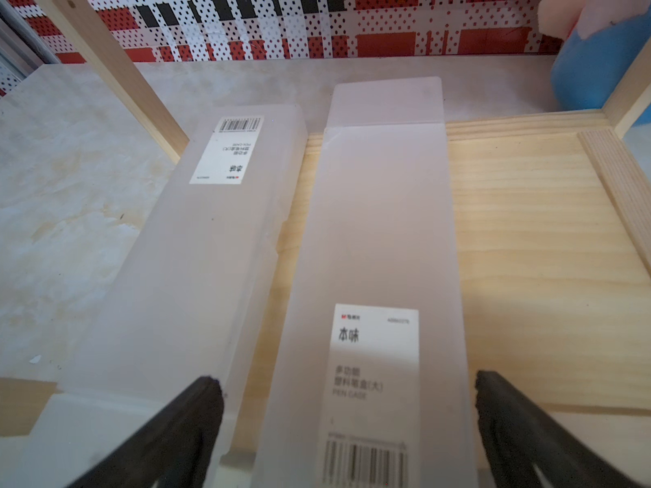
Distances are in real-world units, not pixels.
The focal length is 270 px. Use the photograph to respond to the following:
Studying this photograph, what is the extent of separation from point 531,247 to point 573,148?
3.28 inches

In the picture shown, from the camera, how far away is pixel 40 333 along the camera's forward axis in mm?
199

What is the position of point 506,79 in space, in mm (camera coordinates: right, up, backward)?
(178, 151, -255)

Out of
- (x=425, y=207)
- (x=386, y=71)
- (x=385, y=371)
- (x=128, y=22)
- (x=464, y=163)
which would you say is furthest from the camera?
(x=128, y=22)

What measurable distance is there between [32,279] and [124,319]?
0.523ft

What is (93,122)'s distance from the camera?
0.335 m

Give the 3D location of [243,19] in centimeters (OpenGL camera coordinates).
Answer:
(-9.9, 25.8, -34.1)

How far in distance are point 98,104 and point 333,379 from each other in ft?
1.422

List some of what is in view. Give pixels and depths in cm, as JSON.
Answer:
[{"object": "neighbour case", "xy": [212, 236], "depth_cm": 15.0}]

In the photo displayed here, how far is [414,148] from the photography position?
15.9cm

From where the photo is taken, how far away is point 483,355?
4.78 inches

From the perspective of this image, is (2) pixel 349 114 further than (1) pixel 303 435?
Yes

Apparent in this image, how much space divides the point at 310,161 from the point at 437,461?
0.558ft

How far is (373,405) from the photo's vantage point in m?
0.095

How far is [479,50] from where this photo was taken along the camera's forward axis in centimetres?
29.8

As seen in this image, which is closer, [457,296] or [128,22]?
[457,296]

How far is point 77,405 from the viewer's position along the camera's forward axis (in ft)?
0.385

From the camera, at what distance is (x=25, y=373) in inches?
7.33
